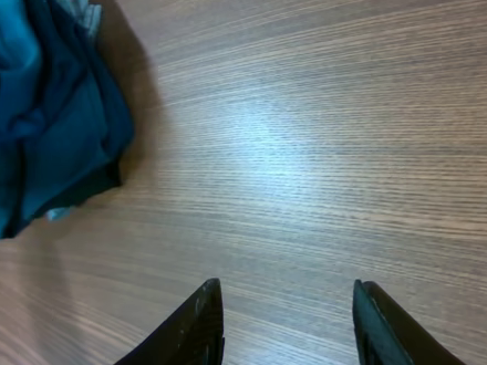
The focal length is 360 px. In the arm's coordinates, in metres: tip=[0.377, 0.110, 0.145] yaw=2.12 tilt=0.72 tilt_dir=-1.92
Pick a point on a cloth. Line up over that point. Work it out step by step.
Cloth: pixel (52, 136)
Spot straight below the gripper: (414, 244)
Error right in the image ~ -0.344 m
Error up in the image ~ 0.092 m
Image right, in the arm's axes = (cos(yaw), sin(yaw)) = (cos(2.12), sin(2.12)) = (-0.522, 0.853)
Image up, in the arm's axes = (-sin(yaw), cos(yaw)) = (-0.853, -0.522)
Move = error right * image right + error up * image up = -0.344 * (-0.522, 0.853) + 0.092 * (-0.853, -0.522) = (0.101, -0.341) m
Goal = tip + move = (0.377, 0.110) + (0.101, -0.341) = (0.478, -0.231) m
Length of the move = sqrt(0.101**2 + (-0.341)**2) = 0.356 m
Lined up already (within 0.02 m)? 0.356 >= 0.02, so no
